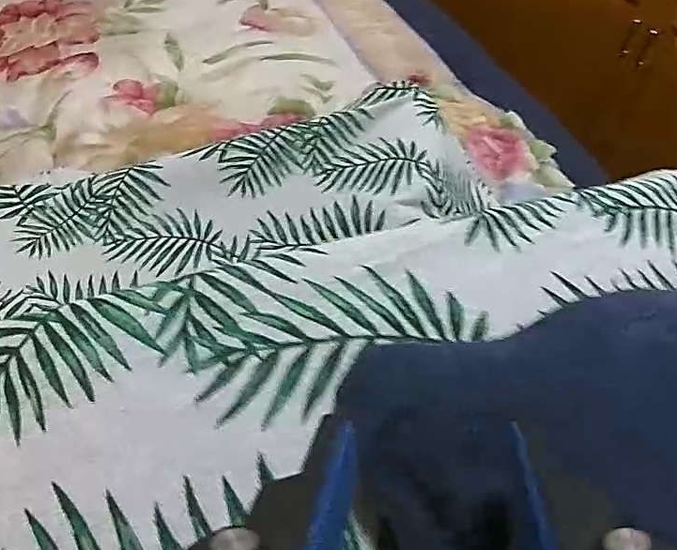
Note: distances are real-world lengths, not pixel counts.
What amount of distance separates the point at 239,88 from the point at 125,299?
672mm

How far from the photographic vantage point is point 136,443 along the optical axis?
6.37 inches

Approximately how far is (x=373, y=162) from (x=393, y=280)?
1.107ft

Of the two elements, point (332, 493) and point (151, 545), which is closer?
point (332, 493)

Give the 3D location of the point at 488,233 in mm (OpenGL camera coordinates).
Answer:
(67, 19, -252)

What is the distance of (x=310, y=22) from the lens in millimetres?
994

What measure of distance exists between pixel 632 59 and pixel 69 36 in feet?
3.963

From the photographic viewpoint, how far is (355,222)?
509 millimetres

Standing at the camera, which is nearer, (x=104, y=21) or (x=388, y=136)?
(x=388, y=136)

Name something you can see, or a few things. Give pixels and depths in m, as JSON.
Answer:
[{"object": "palm-leaf sheet", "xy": [65, 317], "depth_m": 0.187}]

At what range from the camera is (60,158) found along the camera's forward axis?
0.621 meters

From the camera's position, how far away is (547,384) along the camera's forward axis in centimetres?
16.4

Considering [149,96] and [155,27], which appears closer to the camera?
[149,96]

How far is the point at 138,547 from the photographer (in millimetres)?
141

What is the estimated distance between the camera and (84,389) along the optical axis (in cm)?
17.0

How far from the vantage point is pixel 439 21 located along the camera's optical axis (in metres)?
1.129

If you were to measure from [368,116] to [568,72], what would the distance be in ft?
3.506

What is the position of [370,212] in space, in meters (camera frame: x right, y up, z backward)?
(0.028, 0.056, -0.515)
